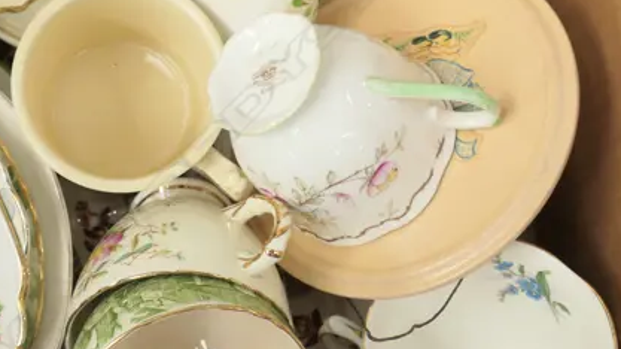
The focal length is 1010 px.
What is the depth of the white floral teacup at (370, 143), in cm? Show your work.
Edge pixels: (211, 73), (439, 183)
True size ≈ 9.6 cm
Apparent size = √((439 − 211)² + (183 − 73)²) = 253 px
Depth = focal length × true size / apparent size = 1010 × 9.6 / 253 = 38.3 cm
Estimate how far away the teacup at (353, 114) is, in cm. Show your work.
Edge pixels: (211, 73), (439, 182)
True size ≈ 9.6 cm
Apparent size = √((439 − 211)² + (182 − 73)²) = 253 px
Depth = focal length × true size / apparent size = 1010 × 9.6 / 253 = 38.3 cm
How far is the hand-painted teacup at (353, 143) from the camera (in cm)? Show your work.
Edge pixels: (211, 72), (440, 184)
True size ≈ 9.7 cm
Apparent size = √((440 − 211)² + (184 − 72)²) = 255 px
Depth = focal length × true size / apparent size = 1010 × 9.7 / 255 = 38.4 cm
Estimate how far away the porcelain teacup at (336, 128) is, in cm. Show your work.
Edge pixels: (211, 71), (439, 183)
True size ≈ 9.6 cm
Apparent size = √((439 − 211)² + (183 − 71)²) = 254 px
Depth = focal length × true size / apparent size = 1010 × 9.6 / 254 = 38.2 cm
